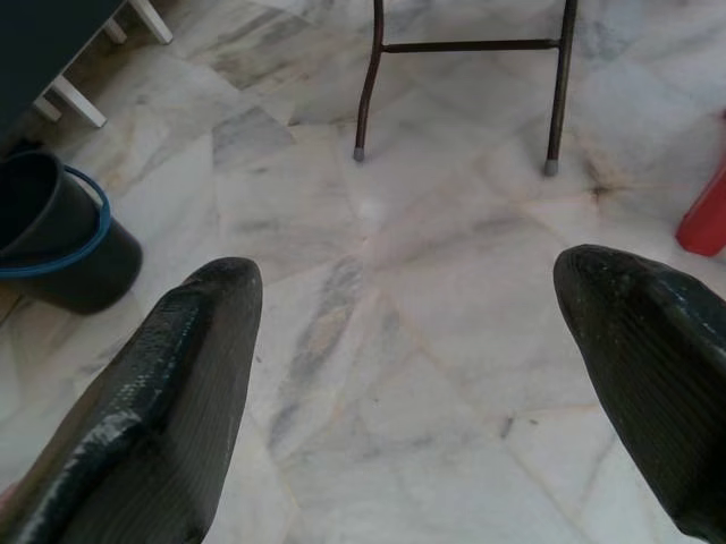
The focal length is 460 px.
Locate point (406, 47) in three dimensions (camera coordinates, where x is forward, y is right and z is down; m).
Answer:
(0.939, 0.089, -0.462)

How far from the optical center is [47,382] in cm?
98.1

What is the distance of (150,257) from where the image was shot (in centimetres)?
107.8

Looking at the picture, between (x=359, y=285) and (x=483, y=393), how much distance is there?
1.005ft

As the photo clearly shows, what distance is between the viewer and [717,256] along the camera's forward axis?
2.507 ft

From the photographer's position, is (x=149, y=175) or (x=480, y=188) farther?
(x=149, y=175)

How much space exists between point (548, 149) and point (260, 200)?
63.1cm

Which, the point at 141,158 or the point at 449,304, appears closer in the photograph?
the point at 449,304

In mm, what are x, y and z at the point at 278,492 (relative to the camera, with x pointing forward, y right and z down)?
(741, -139, 364)

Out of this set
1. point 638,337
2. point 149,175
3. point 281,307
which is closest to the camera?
point 638,337

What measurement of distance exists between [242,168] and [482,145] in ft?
1.91

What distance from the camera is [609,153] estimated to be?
0.88 meters

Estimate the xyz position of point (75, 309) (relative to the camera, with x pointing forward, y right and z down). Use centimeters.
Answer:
(101.0, -64.3, 9.0)

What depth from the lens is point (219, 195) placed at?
1.11 m

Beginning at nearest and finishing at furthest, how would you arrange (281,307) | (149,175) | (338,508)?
(338,508)
(281,307)
(149,175)

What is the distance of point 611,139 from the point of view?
0.89m

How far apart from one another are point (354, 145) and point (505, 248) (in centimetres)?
43.7

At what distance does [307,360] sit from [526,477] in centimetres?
40.9

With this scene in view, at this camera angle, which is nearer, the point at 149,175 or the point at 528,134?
the point at 528,134

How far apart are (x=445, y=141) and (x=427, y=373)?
512 millimetres

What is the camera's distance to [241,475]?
2.531ft

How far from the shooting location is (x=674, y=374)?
64 millimetres

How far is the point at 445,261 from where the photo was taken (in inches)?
34.03
